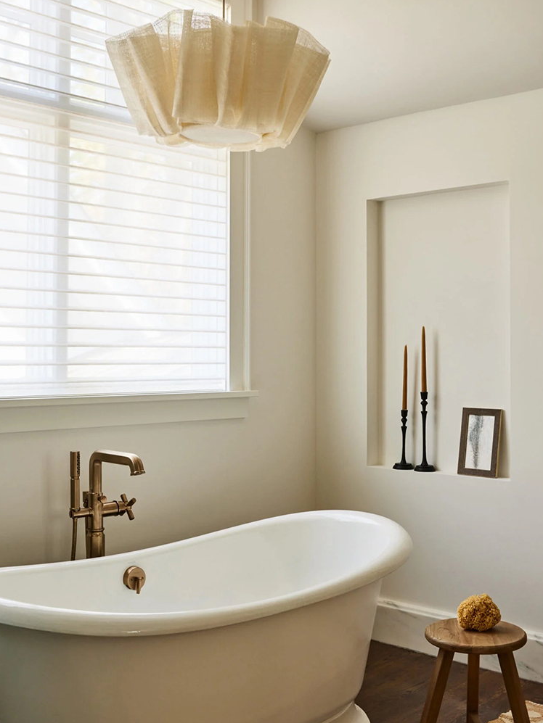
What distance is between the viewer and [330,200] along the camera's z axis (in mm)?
3924

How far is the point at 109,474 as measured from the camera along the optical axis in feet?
10.1

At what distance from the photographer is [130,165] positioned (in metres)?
3.22

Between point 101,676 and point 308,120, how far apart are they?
104 inches

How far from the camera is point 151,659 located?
2.05 m

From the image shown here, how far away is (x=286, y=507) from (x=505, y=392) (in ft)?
3.62

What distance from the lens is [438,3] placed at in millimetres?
3011

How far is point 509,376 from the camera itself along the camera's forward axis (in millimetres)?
3376

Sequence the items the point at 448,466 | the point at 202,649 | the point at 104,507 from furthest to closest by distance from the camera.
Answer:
the point at 448,466 → the point at 104,507 → the point at 202,649

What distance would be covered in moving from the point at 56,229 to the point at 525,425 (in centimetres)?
188

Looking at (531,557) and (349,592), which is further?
(531,557)

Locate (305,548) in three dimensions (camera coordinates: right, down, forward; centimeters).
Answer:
(13, 70, 318)

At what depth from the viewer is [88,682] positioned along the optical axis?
2025mm

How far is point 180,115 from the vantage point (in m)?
2.01

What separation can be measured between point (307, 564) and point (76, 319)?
48.5 inches

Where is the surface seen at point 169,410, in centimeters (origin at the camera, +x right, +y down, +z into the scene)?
(-39, 19, 327)

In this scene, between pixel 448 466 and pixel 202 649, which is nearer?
pixel 202 649

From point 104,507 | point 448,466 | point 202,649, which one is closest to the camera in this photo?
point 202,649

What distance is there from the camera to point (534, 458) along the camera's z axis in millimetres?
3233

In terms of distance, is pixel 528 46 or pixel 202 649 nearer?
pixel 202 649

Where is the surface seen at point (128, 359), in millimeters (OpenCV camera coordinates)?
(-532, -8, 3195)

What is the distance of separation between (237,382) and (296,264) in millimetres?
654

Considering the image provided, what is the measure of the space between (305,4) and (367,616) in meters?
2.27
